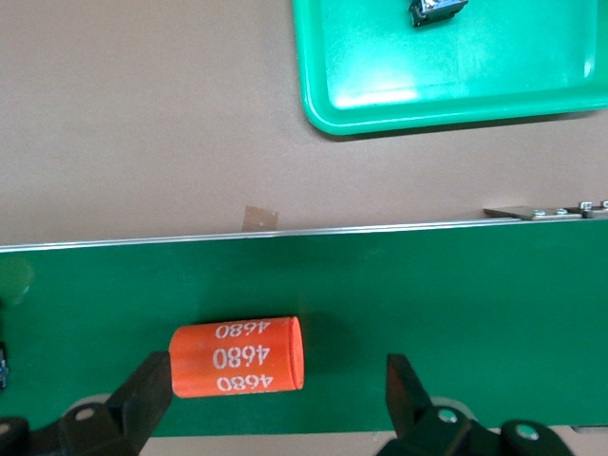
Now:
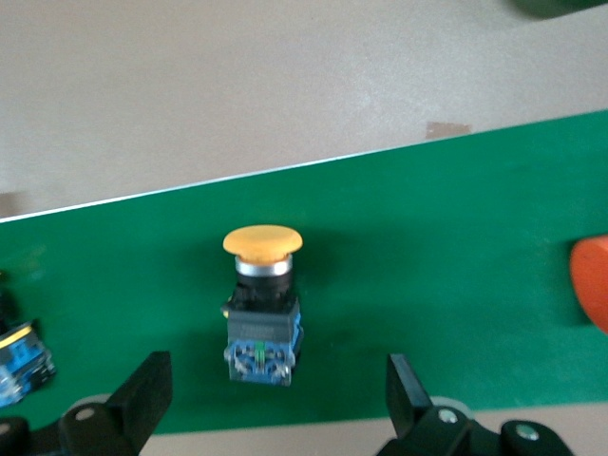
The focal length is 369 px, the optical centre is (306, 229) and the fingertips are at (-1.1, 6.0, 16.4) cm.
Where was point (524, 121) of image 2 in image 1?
[317, 214]
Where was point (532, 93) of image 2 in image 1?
[323, 194]
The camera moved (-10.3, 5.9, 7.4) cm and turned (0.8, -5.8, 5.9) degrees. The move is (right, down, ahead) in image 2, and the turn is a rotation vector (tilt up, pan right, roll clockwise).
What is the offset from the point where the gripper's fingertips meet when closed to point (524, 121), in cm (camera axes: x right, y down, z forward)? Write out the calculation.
Same point in image 1: (317, 214)
Lens distortion: small
Without the rotation = (317, 214) rotated by (-0.8, 5.8, -5.9) degrees = (353, 216)
Parallax in x = 353 - 524 = -171 px
Pixels from centre = 353 - 306 = 47 px
Depth = (focal length * move right - pixels from centre * move ahead) / parallax = (369 * (-10.3) - 47 * 7.4) / (-171) = (-3800.7 - 347.8) / (-171) = -4148.5 / (-171) = 24.3 cm
Right of the camera ≈ 14.6 cm
Down from the camera ≈ -7.2 cm
From the fingertips = (right, down, depth) - fingertips = (14.6, -7.2, 24.3) - (-1.1, 6.0, 16.4) = (15.7, -13.2, 7.9) cm
If I closed now, would that point be between the fingertips? no
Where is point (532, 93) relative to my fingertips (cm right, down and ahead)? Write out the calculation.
Same point in image 1: (323, 194)
Lens distortion: small
Without the rotation = (323, 194) rotated by (-0.8, 5.8, -5.9) degrees = (357, 195)
Parallax in x = 357 - 532 = -175 px
Pixels from centre = 357 - 306 = 51 px
Depth = (focal length * move right - pixels from centre * move ahead) / parallax = (369 * (-10.3) - 51 * 7.4) / (-175) = (-3800.7 - 377.4) / (-175) = -4178.1 / (-175) = 23.9 cm
Right of the camera ≈ 14.8 cm
Down from the camera ≈ -8.9 cm
From the fingertips = (right, down, depth) - fingertips = (14.8, -8.9, 23.9) - (-1.1, 6.0, 16.4) = (15.9, -14.9, 7.5) cm
If I closed now, would that point be between the fingertips? no
